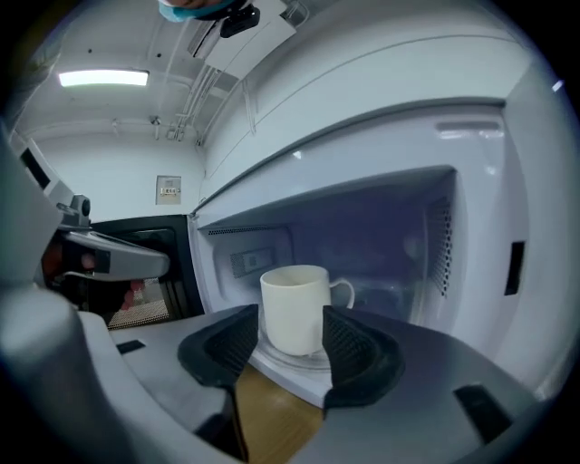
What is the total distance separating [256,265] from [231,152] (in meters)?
1.760

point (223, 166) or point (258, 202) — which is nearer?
point (258, 202)

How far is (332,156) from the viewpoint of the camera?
6.1 centimetres

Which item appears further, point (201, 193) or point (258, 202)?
point (201, 193)

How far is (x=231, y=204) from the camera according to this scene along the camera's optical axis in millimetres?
121

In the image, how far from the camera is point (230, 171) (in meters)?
1.542

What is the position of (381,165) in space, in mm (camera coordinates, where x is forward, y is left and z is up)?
(49, -40, 31)

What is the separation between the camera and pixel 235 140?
1425 millimetres

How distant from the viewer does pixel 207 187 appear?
7.004 ft

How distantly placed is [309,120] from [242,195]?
3.430 ft

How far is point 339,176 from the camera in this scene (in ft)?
0.201

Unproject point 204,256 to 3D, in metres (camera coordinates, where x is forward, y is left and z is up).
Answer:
(0.207, 0.141, -0.032)

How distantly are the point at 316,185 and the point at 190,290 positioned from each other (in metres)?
0.247

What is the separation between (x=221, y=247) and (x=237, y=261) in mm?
57

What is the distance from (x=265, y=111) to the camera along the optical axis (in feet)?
3.456

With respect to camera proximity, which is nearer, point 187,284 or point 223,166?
point 187,284

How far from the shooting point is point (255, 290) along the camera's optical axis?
0.316 m
